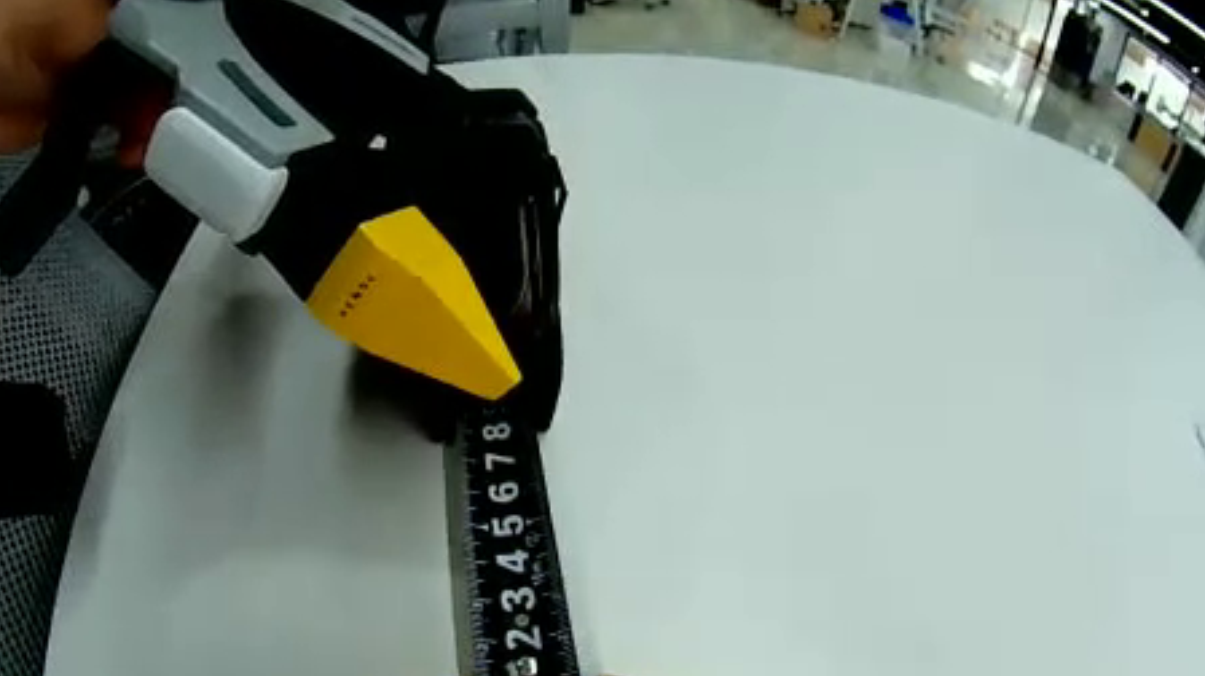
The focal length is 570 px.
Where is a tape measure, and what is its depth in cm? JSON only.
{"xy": [524, 671], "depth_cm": 10.9}
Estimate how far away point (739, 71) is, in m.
0.421
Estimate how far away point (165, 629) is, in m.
0.132
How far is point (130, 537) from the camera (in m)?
0.150
